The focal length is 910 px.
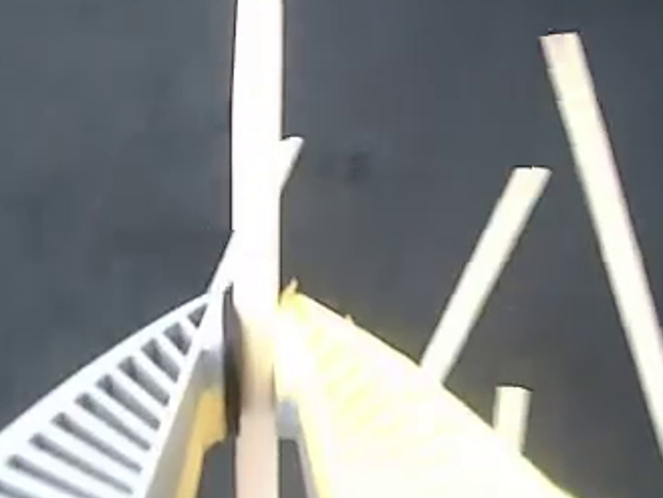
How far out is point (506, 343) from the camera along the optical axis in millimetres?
383

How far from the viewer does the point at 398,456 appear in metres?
0.097

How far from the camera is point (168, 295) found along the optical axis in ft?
1.264

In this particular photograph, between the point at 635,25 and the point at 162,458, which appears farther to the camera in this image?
the point at 635,25

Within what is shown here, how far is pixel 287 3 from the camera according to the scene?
43.3 cm

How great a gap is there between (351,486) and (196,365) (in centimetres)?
2.6

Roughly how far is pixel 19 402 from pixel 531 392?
20.4 centimetres

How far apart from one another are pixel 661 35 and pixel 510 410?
0.193 m

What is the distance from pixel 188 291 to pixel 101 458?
0.971 ft

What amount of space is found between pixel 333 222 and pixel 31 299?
0.132 metres

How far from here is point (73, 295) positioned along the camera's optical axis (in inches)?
15.12

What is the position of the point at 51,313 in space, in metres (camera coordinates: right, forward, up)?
(-0.117, 0.381, -0.027)

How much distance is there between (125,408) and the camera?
104mm

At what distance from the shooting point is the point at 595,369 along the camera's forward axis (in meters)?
0.381

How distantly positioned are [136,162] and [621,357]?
22.0 centimetres

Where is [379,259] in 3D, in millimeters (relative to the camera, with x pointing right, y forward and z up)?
(20, 393, -4)

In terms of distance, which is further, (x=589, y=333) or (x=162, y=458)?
(x=589, y=333)

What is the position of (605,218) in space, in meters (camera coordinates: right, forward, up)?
(0.117, 0.402, 0.013)

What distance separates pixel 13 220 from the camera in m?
0.394

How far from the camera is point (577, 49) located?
0.428 meters

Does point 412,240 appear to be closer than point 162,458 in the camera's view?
No
